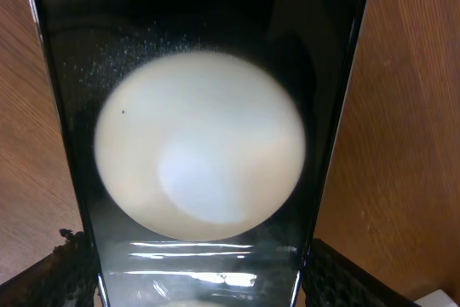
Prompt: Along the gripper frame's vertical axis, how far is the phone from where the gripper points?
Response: 6.9cm up

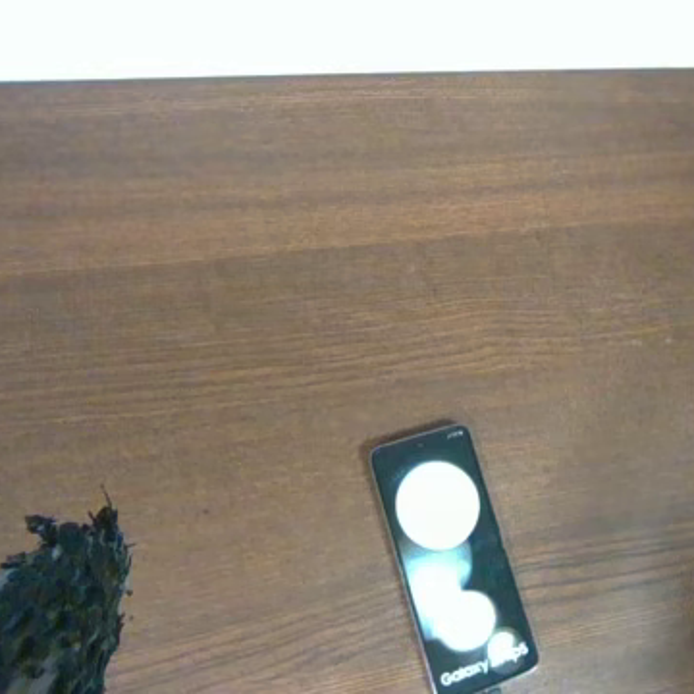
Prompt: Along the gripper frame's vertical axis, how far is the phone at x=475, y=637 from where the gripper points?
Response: 27.2cm down

